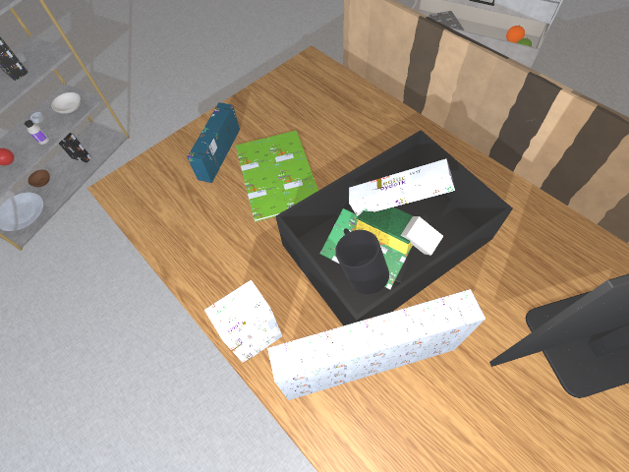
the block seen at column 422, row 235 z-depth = 74 centimetres
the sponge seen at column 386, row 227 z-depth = 77 centimetres
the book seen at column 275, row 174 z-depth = 98 centimetres
